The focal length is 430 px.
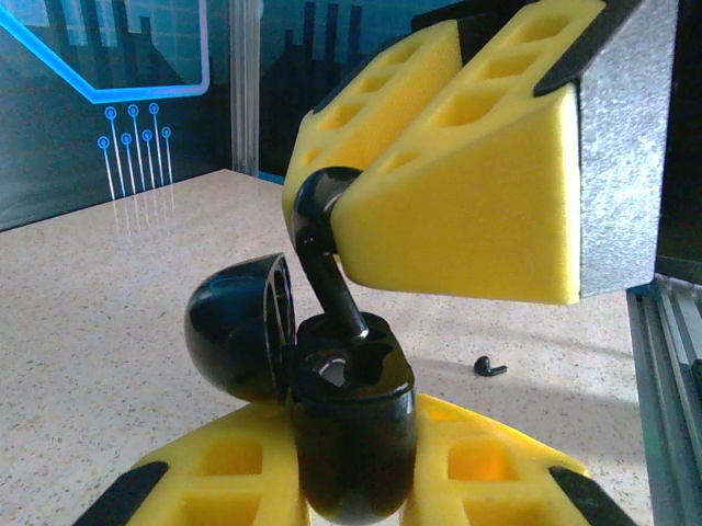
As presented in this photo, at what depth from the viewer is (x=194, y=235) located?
0.567 m

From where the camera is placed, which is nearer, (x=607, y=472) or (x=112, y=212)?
(x=607, y=472)

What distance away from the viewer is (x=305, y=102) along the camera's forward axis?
2.514 feet

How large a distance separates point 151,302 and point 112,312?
0.036 metres

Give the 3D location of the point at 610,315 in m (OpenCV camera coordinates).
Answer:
(0.303, 0.062, 0.495)

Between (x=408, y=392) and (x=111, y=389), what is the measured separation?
0.330m

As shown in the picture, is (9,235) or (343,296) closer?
(343,296)

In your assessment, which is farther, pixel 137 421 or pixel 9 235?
pixel 9 235

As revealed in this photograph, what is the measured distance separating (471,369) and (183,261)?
0.342 metres

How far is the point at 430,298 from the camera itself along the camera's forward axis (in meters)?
0.486

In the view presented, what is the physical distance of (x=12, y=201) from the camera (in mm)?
525

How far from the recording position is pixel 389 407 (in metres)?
0.061

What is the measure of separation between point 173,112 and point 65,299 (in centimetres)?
40.0

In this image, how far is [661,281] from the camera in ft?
1.933

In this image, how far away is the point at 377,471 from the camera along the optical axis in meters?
0.062

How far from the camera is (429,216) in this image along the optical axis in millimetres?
63

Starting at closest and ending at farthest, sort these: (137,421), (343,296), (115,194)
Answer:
(343,296), (137,421), (115,194)

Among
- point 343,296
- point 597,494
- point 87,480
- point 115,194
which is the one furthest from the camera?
point 115,194

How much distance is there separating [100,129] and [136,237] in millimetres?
183

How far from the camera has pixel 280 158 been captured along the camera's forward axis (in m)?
0.838

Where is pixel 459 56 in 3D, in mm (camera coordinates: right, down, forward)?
(25, -48, 99)

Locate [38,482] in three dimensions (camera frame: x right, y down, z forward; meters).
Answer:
(-0.188, 0.133, 0.254)
